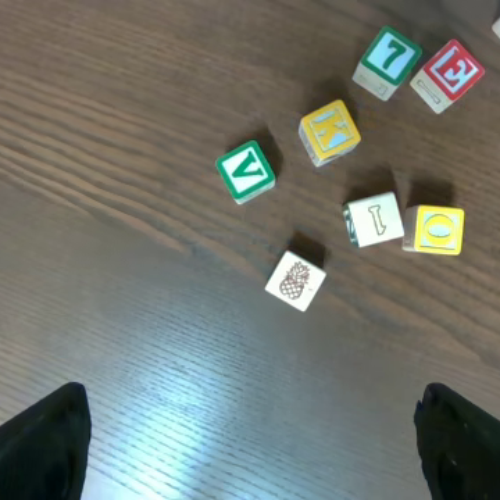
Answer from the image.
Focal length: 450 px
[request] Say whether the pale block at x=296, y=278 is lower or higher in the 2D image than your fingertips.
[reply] higher
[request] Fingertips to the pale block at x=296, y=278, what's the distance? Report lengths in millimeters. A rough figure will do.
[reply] 200 mm
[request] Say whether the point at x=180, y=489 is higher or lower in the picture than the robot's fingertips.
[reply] lower
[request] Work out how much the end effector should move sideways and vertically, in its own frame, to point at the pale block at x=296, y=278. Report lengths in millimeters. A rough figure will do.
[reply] right by 31 mm, down by 73 mm
